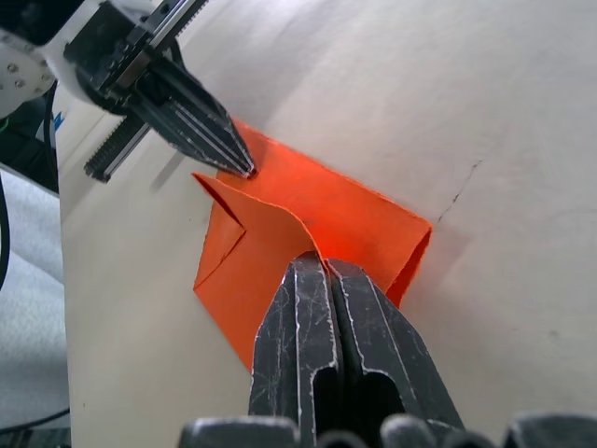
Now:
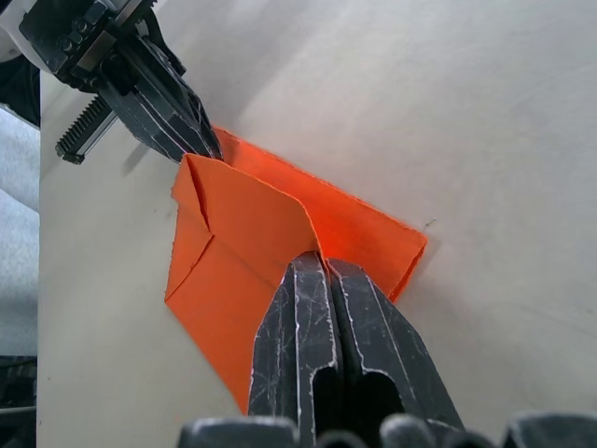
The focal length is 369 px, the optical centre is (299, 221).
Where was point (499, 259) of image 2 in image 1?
[554, 186]
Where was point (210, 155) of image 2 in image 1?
[244, 156]
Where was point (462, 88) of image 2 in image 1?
[483, 56]
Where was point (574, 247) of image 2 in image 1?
out of view
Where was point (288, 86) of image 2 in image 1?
[313, 89]
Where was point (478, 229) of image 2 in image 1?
[526, 164]
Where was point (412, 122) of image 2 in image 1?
[441, 92]
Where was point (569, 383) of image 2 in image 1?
out of view
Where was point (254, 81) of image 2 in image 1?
[278, 93]
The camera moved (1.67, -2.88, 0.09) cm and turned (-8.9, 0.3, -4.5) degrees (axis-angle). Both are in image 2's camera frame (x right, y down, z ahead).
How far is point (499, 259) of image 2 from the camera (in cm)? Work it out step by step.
Same point in image 1: (554, 186)
Lens distortion: small
With the camera's turn undone = (554, 186) rotated by (8.9, -0.3, 4.5) degrees = (561, 148)
Disparity in y = 148 - 259 = -111 px
Pixels from centre = 148 - 221 = -73 px
Depth = (focal length * move down - pixels from centre * move ahead) / disparity = (369 * (-2.88) - (-73) * 0.09) / (-111) = (-1062.72 - (-6.57)) / (-111) = -1056.15 / (-111) = 9.5 cm
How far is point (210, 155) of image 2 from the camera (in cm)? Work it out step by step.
Same point in image 1: (244, 156)
Lens distortion: small
With the camera's turn undone = (244, 156) rotated by (8.9, -0.3, 4.5) degrees = (247, 90)
Disparity in y = 90 - 155 = -65 px
Pixels from centre = 90 - 221 = -131 px
Depth = (focal length * move down - pixels from centre * move ahead) / disparity = (369 * (-2.88) - (-131) * 0.09) / (-65) = (-1062.72 - (-11.79)) / (-65) = -1050.93 / (-65) = 16.2 cm
